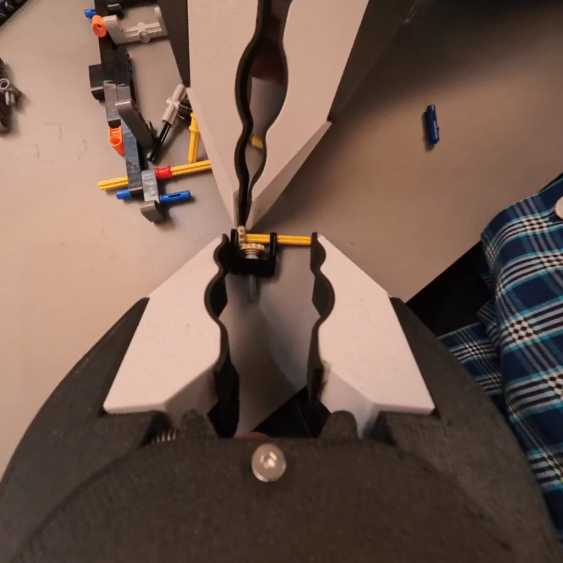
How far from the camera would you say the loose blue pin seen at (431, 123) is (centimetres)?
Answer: 16.1
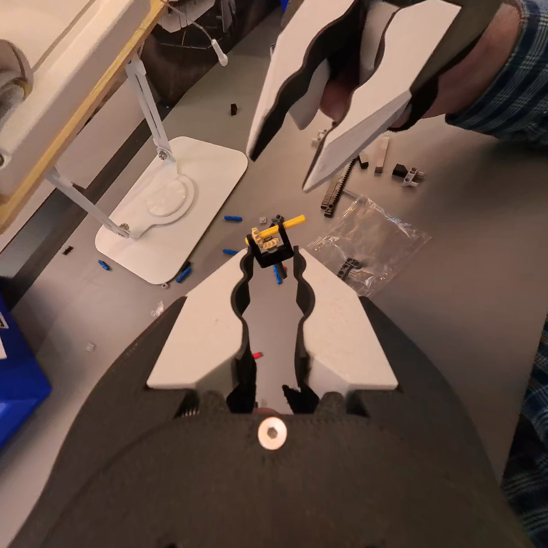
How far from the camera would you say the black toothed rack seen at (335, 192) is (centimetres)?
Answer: 27.8
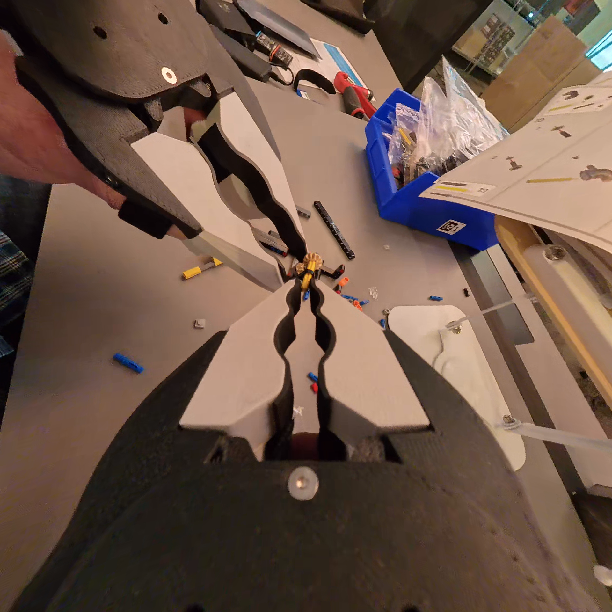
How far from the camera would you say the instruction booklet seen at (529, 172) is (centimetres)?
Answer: 22.4
